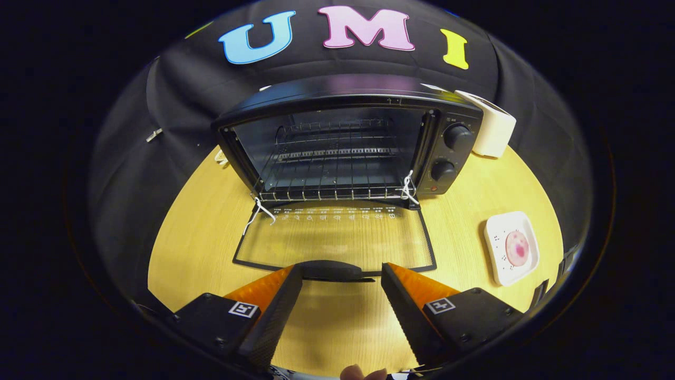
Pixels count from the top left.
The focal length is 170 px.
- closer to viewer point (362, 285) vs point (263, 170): point (362, 285)
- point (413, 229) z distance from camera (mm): 240
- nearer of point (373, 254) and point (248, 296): point (248, 296)
